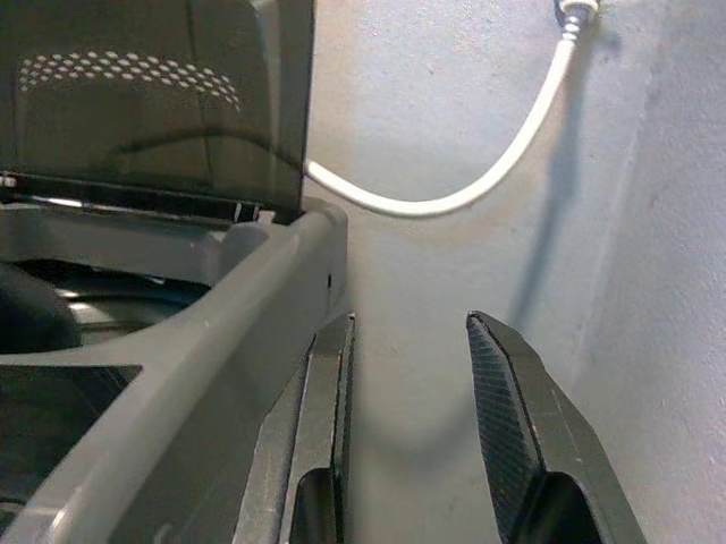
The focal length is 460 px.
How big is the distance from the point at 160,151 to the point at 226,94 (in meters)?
0.102

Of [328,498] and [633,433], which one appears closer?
[328,498]

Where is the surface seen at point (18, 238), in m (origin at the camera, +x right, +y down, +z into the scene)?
(-0.396, -0.031, 0.521)

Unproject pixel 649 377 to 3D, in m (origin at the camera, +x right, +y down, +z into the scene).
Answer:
(0.276, 0.109, 0.445)

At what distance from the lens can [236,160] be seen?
0.483 metres

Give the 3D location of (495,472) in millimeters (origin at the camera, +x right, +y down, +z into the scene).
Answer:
(24, 38, 85)

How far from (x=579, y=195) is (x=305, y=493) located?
52.5 cm

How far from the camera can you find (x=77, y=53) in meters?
0.474

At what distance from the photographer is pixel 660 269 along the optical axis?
0.454 metres

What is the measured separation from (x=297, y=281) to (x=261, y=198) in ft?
0.499

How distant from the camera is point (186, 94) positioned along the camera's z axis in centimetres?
47.0

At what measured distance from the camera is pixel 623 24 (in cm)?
44.9

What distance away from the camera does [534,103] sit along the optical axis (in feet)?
1.596

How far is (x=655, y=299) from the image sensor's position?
45.9 cm

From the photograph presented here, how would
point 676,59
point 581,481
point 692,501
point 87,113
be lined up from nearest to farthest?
point 581,481 < point 692,501 < point 676,59 < point 87,113

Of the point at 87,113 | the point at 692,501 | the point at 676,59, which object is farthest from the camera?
the point at 87,113

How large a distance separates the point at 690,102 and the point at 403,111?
0.275 m

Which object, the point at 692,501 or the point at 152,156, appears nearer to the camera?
the point at 692,501

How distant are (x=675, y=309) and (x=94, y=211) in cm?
60.9

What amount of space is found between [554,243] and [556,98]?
0.163 meters

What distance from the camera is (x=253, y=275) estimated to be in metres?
0.328

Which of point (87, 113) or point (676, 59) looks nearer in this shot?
point (676, 59)

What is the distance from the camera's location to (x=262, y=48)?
0.442 metres
